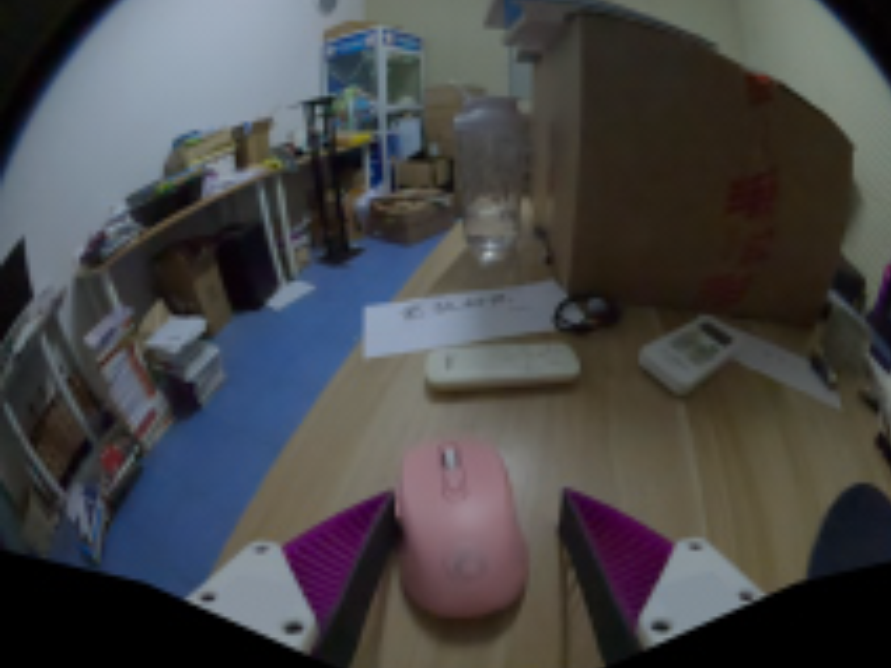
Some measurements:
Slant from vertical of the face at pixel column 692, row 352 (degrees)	89°
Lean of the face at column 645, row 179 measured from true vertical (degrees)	0°
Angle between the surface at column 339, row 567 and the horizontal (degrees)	38°
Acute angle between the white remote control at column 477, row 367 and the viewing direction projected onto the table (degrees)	87°
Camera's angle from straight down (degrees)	55°
